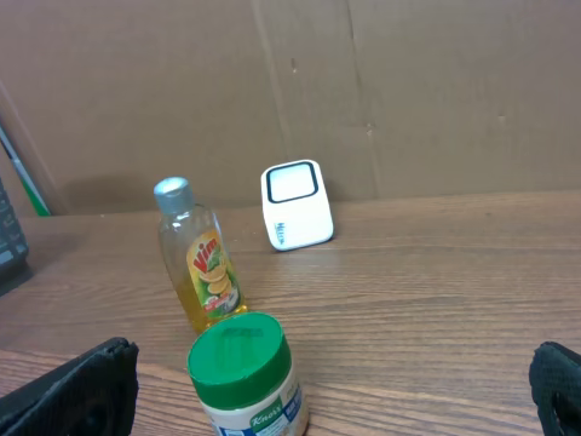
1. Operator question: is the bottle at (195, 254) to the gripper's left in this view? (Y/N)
Y
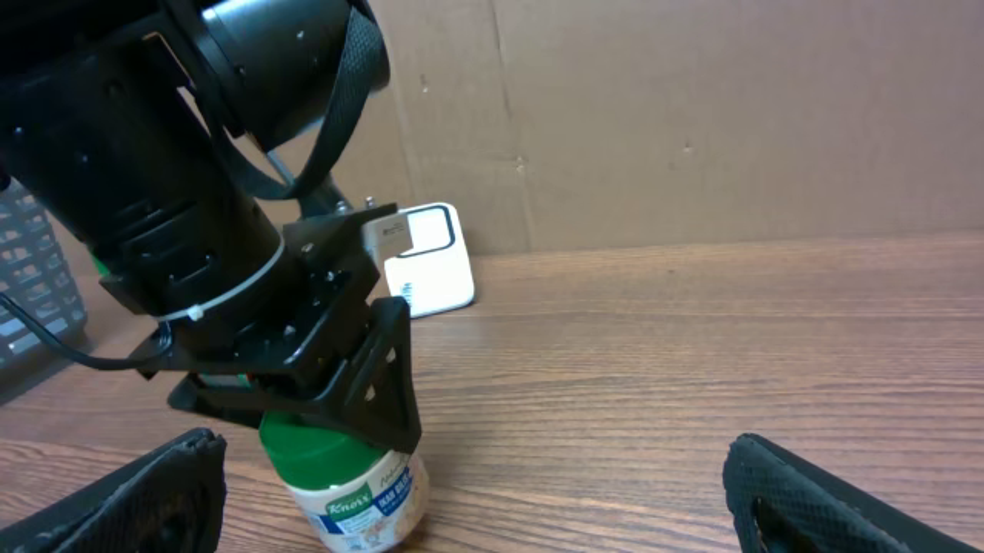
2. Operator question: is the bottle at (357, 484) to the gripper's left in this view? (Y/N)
Y
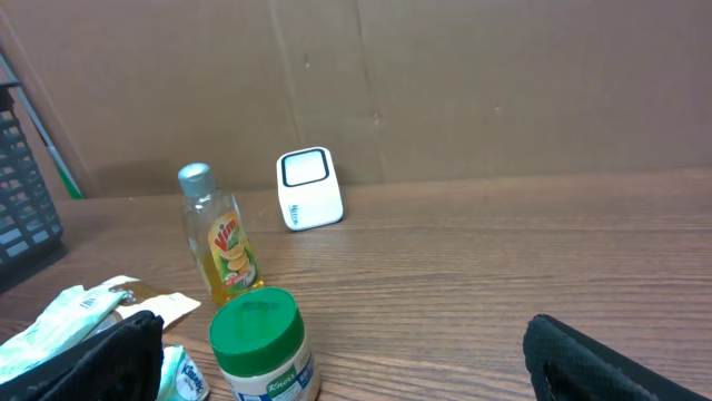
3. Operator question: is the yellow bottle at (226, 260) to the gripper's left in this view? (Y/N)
Y
